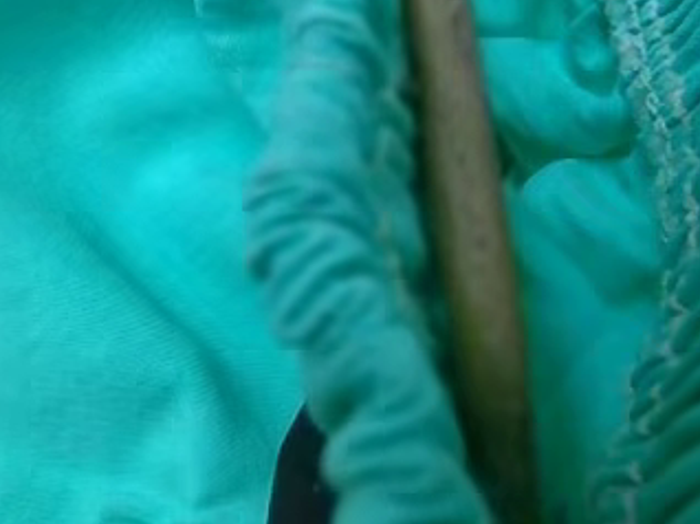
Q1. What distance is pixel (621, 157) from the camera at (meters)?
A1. 0.106m

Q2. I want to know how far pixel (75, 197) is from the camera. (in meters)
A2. 0.118m

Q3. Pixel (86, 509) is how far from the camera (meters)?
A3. 0.110m

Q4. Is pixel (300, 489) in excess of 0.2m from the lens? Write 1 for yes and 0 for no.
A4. 0

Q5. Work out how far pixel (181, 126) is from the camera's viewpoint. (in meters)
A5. 0.119m

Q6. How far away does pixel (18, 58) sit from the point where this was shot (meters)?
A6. 0.120m

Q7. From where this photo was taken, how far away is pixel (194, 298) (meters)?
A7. 0.111m

